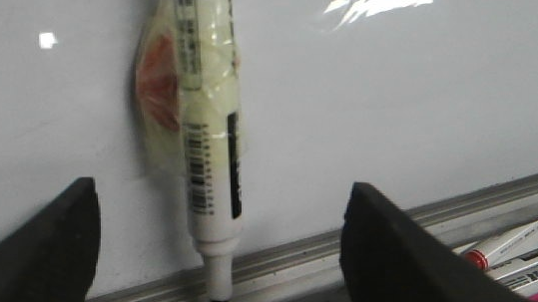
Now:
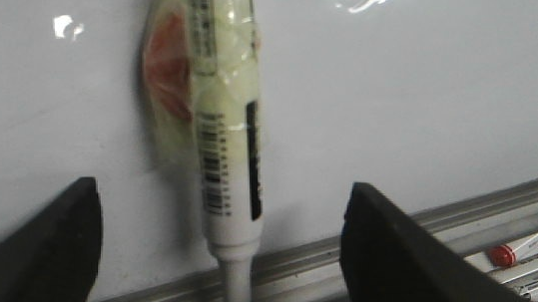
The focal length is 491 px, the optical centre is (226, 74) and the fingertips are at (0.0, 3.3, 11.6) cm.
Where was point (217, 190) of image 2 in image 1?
[201, 191]
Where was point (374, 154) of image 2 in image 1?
[347, 161]
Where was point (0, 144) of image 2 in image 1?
[5, 152]
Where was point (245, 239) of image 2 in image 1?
[226, 235]
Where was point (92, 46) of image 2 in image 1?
[90, 64]
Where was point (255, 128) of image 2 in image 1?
[235, 136]
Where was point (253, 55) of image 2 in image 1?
[233, 72]
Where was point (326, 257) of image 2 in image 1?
[302, 257]
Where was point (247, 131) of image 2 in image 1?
[228, 138]
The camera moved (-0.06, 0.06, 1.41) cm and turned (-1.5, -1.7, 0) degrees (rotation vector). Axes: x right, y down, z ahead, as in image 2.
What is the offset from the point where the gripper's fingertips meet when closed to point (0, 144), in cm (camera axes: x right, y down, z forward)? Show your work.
Same point in image 1: (5, 152)
Lens distortion: small
Without the rotation = (5, 152) rotated by (1.5, 1.7, 0) degrees = (23, 138)
Shift in x = 23 - 0 = 23 px
Pixels from centre = 23 - 226 = -203 px
Depth = (focal length * move right - pixels from centre * move ahead) / shift = (491 * (-0.06) - (-203) * 1.41) / 23 = (-29.46 - (-286.23)) / 23 = 256.77 / 23 = 11.2 cm
Right of the camera = (x - centre x) * depth / focal length = (0 - 226) * 11.2 / 491 = -5.2 cm
Down from the camera = (y - centre y) * depth / focal length = (144 - 74) * 11.2 / 491 = 1.6 cm
From the fingertips = (right, down, depth) - fingertips = (-5.2, 1.6, 11.2) - (0.0, 3.3, 11.6) = (-5.2, -1.7, -0.4) cm
Between the fingers? no
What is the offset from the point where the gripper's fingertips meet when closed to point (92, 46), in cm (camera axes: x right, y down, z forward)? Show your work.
Same point in image 1: (90, 64)
Lens distortion: small
Without the rotation = (90, 64) rotated by (1.5, 1.7, 0) degrees = (105, 51)
Shift in x = 105 - 92 = 13 px
Pixels from centre = 105 - 226 = -121 px
Depth = (focal length * move right - pixels from centre * move ahead) / shift = (491 * (-0.06) - (-121) * 1.41) / 13 = (-29.46 - (-170.61)) / 13 = 141.15 / 13 = 10.9 cm
Right of the camera = (x - centre x) * depth / focal length = (92 - 226) * 10.9 / 491 = -3.0 cm
Down from the camera = (y - centre y) * depth / focal length = (46 - 74) * 10.9 / 491 = -0.6 cm
From the fingertips = (right, down, depth) - fingertips = (-3.0, -0.6, 10.9) - (0.0, 3.3, 11.6) = (-3.0, -3.9, -0.7) cm
Between the fingers? no
